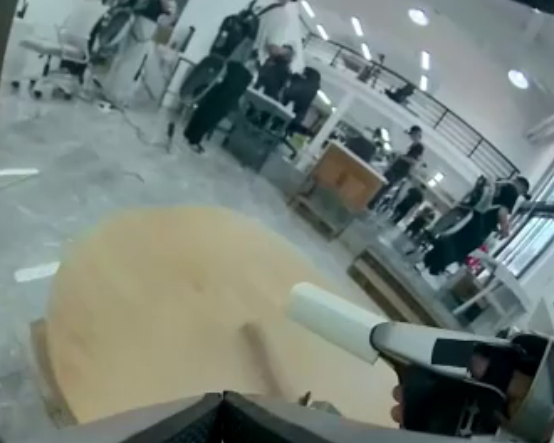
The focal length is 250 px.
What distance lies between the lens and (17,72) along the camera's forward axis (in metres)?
1.406

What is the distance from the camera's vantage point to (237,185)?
217.6 centimetres

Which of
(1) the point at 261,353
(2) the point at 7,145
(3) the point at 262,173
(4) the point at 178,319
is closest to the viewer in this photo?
(4) the point at 178,319

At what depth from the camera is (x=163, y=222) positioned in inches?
12.89

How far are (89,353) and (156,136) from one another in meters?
2.253

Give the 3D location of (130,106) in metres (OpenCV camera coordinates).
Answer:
(-1.522, -1.331, 2.425)

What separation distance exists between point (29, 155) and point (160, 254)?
123.7 centimetres

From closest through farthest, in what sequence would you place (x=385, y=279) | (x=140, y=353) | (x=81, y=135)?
1. (x=140, y=353)
2. (x=81, y=135)
3. (x=385, y=279)

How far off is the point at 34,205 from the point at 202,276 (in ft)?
2.898

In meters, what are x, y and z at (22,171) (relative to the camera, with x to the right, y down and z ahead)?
(-1.045, -0.269, 0.752)

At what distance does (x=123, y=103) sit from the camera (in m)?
2.397

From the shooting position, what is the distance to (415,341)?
164 millimetres

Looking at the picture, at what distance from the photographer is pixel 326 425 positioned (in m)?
0.066

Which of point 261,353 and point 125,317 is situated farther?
point 261,353

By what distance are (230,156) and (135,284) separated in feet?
9.279

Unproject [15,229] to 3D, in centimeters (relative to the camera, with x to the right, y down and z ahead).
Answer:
(-82.3, -1.5, 55.3)

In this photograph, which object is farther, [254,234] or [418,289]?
[418,289]

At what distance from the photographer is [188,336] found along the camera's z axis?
0.208m

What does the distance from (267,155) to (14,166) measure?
8.358 ft

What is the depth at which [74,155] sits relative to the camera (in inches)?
42.98

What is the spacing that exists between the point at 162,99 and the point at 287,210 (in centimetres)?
228.4

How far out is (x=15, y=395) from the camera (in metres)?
0.262

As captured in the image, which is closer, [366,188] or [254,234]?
[254,234]
